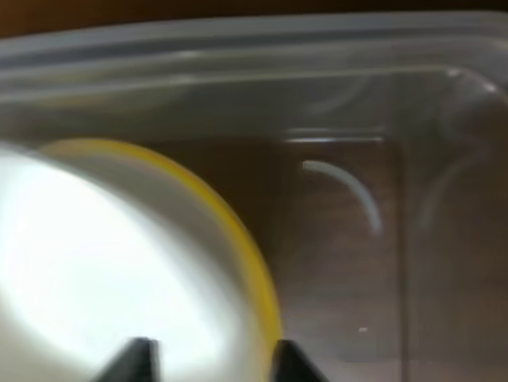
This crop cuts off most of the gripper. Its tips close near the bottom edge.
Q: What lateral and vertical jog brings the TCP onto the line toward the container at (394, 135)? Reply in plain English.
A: 0.069 meters to the right and 0.027 meters up, roughly.
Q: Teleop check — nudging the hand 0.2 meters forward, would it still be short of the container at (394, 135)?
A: no
